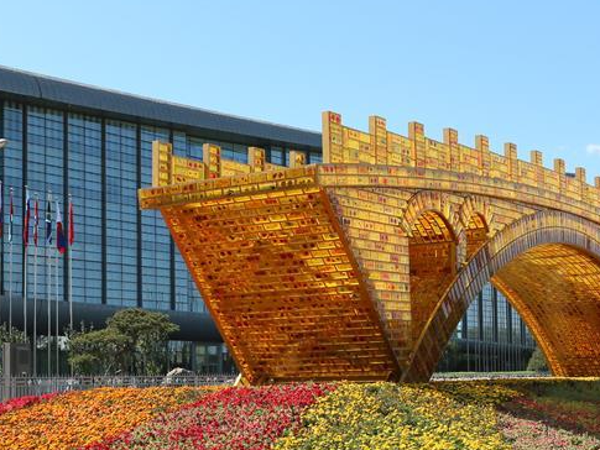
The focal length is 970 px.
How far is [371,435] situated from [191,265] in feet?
25.0

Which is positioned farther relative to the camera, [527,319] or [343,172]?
[527,319]

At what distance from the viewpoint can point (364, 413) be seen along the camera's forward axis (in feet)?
50.9

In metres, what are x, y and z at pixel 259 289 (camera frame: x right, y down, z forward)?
(-0.85, 1.35, 20.15)

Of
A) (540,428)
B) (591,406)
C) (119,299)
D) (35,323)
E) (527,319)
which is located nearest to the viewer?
(540,428)

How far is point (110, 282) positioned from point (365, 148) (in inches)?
2038

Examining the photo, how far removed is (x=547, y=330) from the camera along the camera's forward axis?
35.4m

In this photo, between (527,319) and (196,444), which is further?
(527,319)

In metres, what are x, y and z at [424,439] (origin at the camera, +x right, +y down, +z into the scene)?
(1.81, 3.12, 14.22)

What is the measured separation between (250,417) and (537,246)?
12194mm

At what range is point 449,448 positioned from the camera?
13.7m

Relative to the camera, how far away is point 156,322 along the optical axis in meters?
55.7

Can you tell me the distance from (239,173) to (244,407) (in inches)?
240

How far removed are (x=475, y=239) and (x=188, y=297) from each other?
5423cm

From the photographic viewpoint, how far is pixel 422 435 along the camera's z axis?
47.4 ft

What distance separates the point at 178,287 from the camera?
244ft

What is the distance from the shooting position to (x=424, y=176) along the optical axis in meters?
20.7

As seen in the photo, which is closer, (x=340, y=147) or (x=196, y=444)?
(x=196, y=444)

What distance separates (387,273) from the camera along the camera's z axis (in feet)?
63.7

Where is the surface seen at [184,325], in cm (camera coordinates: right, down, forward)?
(-800, 702, 6695)

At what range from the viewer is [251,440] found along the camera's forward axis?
1434 centimetres

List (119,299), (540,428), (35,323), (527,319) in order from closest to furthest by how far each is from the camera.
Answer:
(540,428) < (527,319) < (35,323) < (119,299)

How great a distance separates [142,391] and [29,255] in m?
47.3
